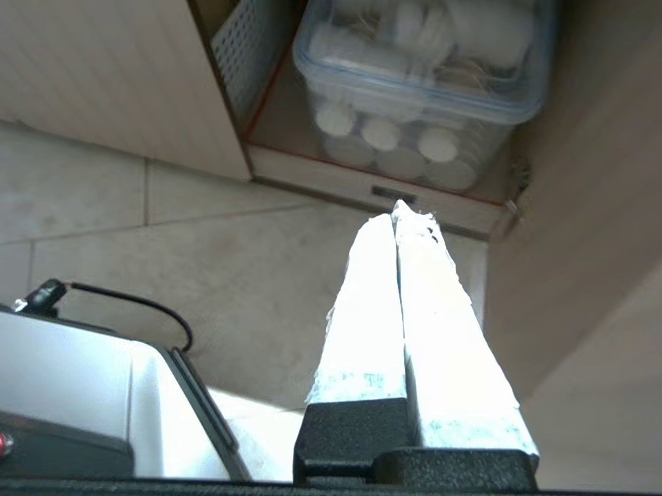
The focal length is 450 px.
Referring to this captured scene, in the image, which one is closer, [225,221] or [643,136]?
[643,136]

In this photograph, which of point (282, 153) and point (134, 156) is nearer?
point (282, 153)

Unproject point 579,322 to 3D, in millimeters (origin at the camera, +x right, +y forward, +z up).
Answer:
(223, 382, -67)

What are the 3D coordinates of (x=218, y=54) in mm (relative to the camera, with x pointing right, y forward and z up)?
(-142, 573, 246)

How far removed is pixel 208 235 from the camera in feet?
2.562

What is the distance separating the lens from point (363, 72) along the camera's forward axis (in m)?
0.519

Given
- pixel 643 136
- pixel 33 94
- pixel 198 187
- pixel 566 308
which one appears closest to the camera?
pixel 643 136

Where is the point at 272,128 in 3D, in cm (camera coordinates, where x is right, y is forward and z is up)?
(-9.7, 75.4, 20.0)

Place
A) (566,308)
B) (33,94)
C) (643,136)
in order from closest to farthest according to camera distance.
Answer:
(643,136) < (566,308) < (33,94)

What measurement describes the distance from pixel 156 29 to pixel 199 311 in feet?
1.388

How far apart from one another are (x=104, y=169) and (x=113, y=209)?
0.085 meters

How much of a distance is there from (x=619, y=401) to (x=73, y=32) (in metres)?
0.644

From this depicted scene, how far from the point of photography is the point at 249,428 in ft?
2.189

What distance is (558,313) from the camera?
16.64 inches

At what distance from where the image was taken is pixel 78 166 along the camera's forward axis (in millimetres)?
829

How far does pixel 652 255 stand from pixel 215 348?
0.600 meters

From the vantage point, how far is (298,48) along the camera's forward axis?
53.5 cm

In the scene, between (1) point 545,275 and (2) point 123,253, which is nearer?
(1) point 545,275

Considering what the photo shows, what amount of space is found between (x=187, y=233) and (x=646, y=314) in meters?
0.678

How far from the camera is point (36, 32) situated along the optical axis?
530 millimetres

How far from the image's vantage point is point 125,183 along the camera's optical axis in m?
0.816

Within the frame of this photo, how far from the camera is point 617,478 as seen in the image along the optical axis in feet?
0.991

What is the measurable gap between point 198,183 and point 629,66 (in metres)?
0.673
